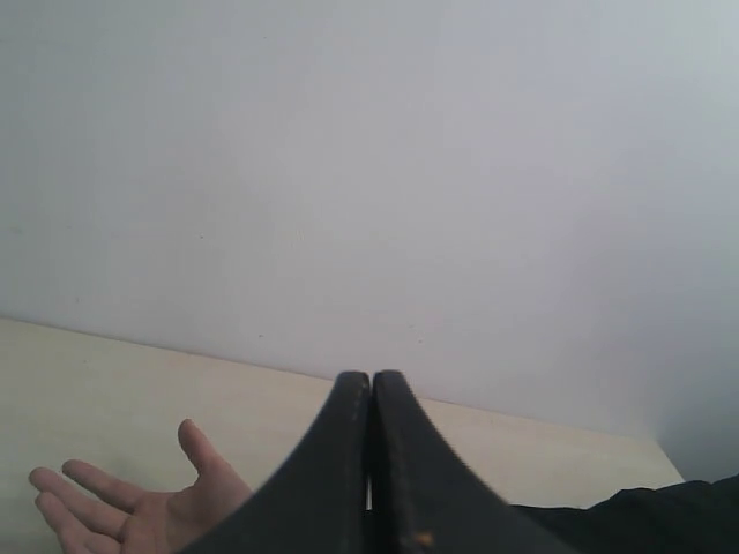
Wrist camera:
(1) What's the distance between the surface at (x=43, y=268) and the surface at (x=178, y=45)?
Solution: 33.0 cm
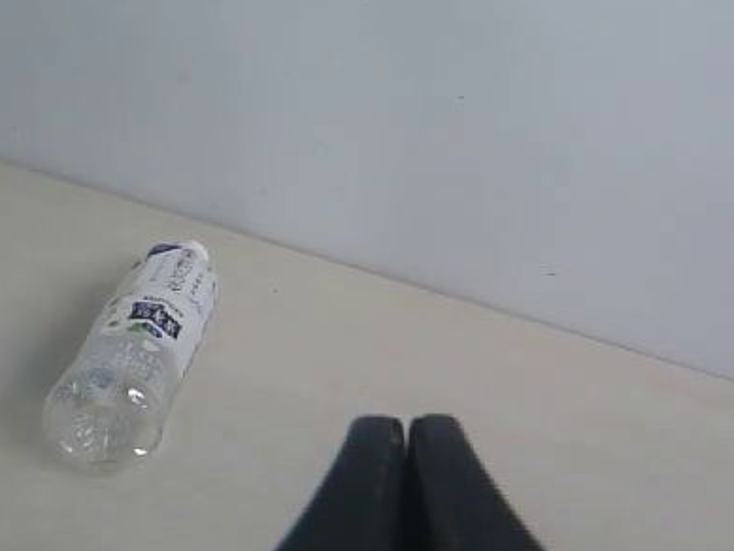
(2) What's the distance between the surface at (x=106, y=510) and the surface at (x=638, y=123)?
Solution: 39.7 cm
